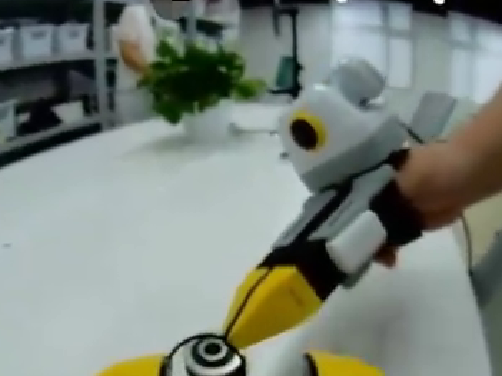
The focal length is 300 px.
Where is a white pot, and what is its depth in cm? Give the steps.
Position in the image: (210, 125)
Opposite edges: (183, 122), (230, 122)
Apparent size = 230 − 183 = 47 px
Actual size ≈ 13.7 cm
Depth = focal length × actual size / apparent size = 300 × 13.7 / 47 = 87.4 cm
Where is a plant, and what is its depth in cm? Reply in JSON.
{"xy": [188, 82], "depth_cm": 74.2}
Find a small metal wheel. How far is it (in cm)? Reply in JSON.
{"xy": [216, 365], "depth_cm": 18.9}
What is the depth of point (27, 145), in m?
2.082
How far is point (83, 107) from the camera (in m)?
2.360
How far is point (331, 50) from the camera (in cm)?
454.6
